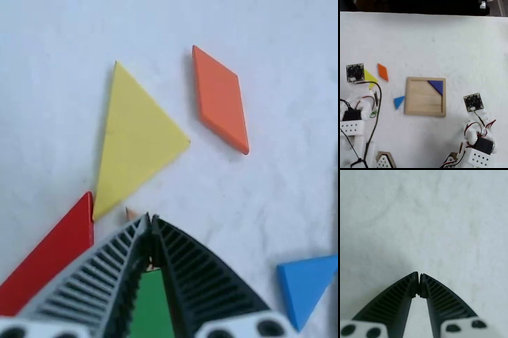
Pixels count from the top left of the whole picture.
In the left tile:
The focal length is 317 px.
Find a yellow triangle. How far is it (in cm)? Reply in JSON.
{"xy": [132, 140], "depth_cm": 16.8}
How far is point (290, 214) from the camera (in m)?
0.168
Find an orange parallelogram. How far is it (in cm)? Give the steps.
Position in the image: (219, 99)
Edge pixels: (197, 103), (241, 96)
Size in pixels = √((241 − 197)² + (103 − 96)²) = 45 px
Physical size ≈ 2.6 cm
Depth = focal length × physical size ÷ size in pixels = 317 × 2.6 ÷ 45 = 18.3 cm
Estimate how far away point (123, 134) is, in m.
0.169
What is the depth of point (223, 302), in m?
0.084
